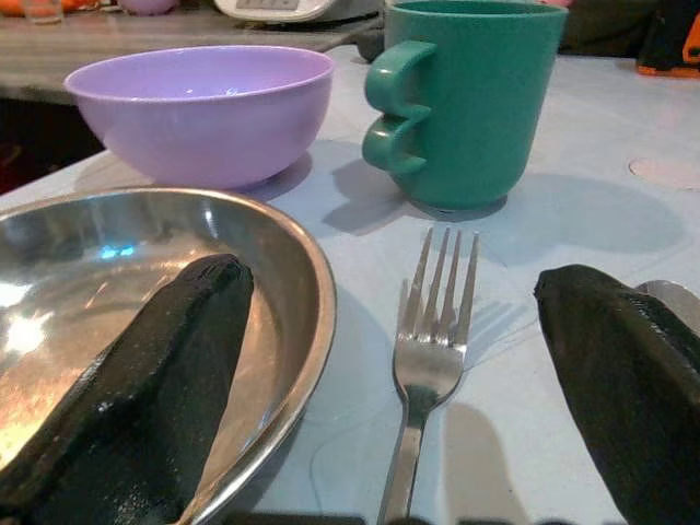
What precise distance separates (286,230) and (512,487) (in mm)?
103

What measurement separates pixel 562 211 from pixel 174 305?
0.699 feet

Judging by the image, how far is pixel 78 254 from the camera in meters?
0.176

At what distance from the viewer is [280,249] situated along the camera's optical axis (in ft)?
0.522

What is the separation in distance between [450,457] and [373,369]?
36 mm

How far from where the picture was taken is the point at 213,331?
3.04 inches

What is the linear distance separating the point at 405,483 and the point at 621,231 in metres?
0.170

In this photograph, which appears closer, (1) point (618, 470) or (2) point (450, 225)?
(1) point (618, 470)

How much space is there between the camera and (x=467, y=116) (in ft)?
0.614

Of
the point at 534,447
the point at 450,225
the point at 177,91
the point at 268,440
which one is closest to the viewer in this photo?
the point at 268,440

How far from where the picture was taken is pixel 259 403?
133mm

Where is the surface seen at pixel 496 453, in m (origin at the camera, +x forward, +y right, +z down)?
(0.121, 0.040, 0.054)

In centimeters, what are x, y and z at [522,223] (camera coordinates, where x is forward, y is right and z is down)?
(22.1, 8.5, -1.6)

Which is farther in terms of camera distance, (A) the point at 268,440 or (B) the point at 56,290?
(B) the point at 56,290

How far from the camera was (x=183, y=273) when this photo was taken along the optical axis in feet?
0.283

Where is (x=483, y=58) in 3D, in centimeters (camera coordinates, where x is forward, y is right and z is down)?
(17.3, 5.2, -7.7)

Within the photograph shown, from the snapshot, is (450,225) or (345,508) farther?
(450,225)

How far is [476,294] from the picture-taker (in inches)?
6.89

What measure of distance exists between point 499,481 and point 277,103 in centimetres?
17.3

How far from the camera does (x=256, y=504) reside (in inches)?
4.31

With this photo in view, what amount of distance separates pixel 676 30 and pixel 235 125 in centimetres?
49.3

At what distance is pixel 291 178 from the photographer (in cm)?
26.7

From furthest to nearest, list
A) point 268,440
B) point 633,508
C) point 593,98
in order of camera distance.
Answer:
point 593,98, point 268,440, point 633,508
